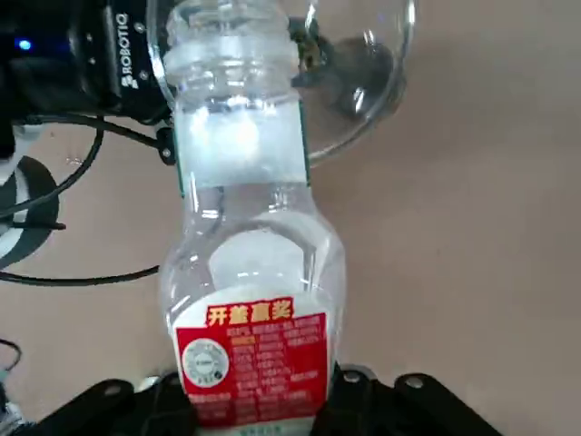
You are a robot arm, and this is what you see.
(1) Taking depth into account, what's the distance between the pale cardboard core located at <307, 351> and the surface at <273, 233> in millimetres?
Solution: not visible
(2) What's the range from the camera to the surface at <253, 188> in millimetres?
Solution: 102
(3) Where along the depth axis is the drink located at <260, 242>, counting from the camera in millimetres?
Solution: 98
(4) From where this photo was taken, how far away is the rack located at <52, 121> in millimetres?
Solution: not in the image
